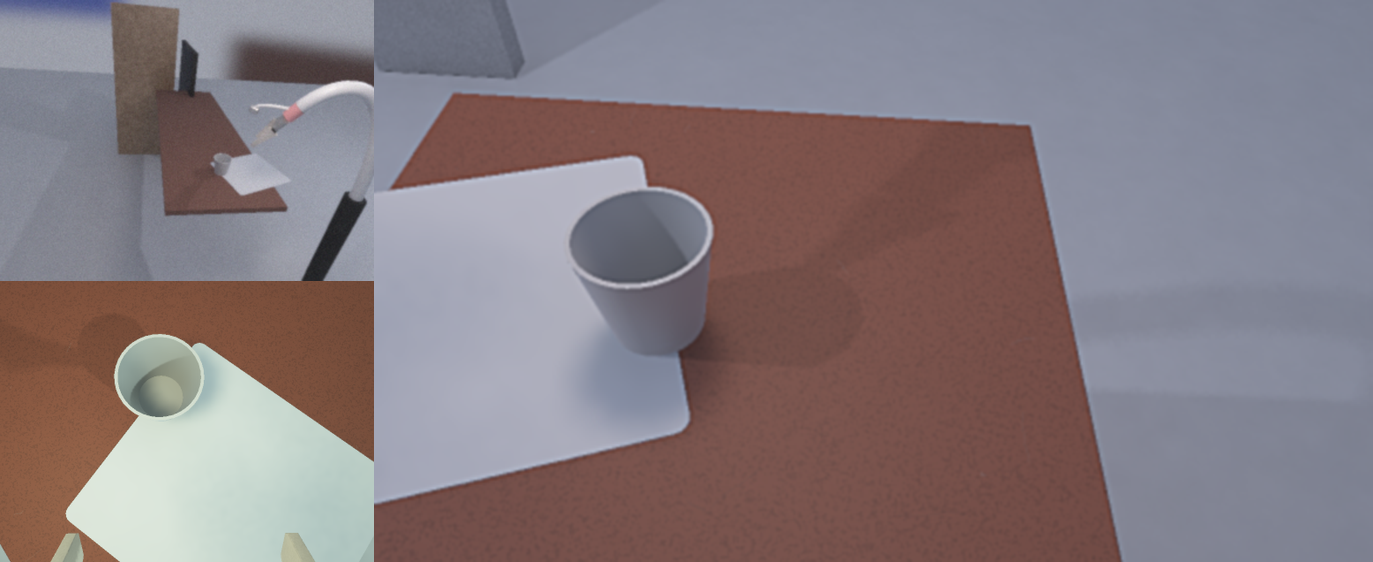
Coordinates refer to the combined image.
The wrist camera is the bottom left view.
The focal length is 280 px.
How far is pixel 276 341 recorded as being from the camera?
1.187 ft

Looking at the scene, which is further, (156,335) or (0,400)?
(0,400)

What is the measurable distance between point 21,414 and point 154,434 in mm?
162

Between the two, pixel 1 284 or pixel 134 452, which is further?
pixel 1 284

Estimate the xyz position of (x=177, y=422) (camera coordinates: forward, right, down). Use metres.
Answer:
(0.334, -0.012, 0.001)

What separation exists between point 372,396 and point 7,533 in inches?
18.23

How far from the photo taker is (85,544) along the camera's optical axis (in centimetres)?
30.3

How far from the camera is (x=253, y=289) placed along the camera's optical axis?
1.222ft

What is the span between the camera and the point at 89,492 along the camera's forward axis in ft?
1.023

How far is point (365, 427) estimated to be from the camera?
35.1 centimetres

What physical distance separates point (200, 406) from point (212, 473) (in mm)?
80

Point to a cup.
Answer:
(158, 377)

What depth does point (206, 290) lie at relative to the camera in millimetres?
367

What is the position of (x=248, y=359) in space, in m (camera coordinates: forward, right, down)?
(0.355, 0.077, -0.079)

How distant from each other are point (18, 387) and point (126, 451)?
0.154 metres

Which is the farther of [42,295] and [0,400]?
[42,295]

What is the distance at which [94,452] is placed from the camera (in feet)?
1.052

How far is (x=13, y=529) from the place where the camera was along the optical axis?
300 millimetres
